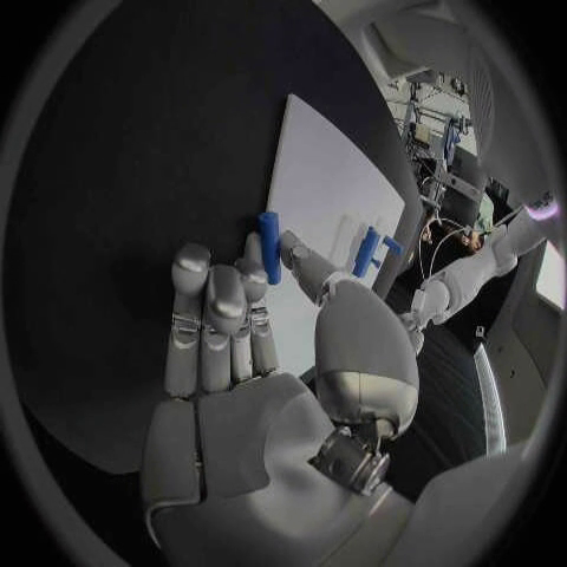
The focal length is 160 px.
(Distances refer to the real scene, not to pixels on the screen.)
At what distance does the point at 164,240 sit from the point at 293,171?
0.105 meters

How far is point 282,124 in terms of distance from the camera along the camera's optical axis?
95 millimetres

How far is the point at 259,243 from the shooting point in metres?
0.124

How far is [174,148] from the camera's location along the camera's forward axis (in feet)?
0.222

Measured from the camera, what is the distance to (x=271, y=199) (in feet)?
0.386

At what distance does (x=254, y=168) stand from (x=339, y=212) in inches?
4.48

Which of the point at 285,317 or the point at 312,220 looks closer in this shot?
the point at 312,220

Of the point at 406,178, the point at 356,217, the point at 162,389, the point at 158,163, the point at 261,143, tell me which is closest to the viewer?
the point at 158,163

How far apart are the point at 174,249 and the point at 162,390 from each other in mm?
142

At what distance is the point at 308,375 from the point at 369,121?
0.489m

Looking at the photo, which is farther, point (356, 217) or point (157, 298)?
point (356, 217)

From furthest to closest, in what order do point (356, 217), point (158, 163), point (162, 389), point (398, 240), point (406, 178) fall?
point (398, 240)
point (406, 178)
point (356, 217)
point (162, 389)
point (158, 163)

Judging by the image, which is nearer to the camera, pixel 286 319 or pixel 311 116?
pixel 311 116

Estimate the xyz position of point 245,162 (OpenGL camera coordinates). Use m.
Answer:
(-0.024, 0.067, -0.097)

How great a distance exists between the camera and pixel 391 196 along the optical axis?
0.807ft

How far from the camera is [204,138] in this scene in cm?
7.5

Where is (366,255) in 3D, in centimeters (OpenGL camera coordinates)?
(12.5, 3.0, -20.5)

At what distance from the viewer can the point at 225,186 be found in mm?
98

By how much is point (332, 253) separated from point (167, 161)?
0.192 m

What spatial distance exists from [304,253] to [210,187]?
7.4 cm

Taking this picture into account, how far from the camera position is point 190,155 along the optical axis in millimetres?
76

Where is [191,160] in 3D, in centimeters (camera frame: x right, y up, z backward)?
(-5.3, 5.9, -7.7)

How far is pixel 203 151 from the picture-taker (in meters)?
0.079
